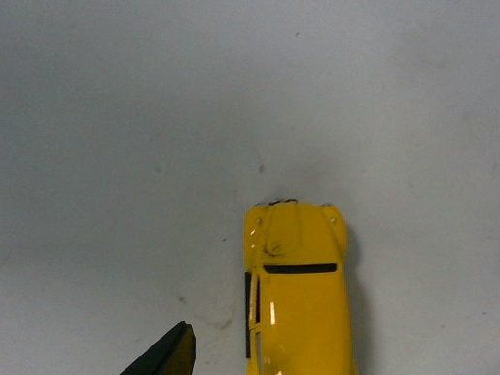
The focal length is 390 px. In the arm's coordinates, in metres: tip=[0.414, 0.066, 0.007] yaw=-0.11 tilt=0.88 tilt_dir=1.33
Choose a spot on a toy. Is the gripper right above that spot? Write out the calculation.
Toy: at (298, 336)
Spot straight below the gripper: (305, 340)
Gap right in the image ≈ -0.003 m
Gap up in the image ≈ 0.002 m
Image right, in the arm's axes = (cos(yaw), sin(yaw)) = (cos(-0.11), sin(-0.11)) = (0.994, -0.110)
Image up, in the arm's axes = (-sin(yaw), cos(yaw)) = (0.110, 0.994)
Move = gap right × image right + gap up × image up = -0.003 × (0.994, -0.110) + 0.002 × (0.110, 0.994) = (-0.003, 0.002) m
Goal = tip + move = (0.414, 0.066) + (-0.003, 0.002) = (0.411, 0.068) m
Length of the move = √((-0.003)² + 0.002²) = 0.004 m
Lined up (within 0.02 m)? 0.004 < 0.02, so yes
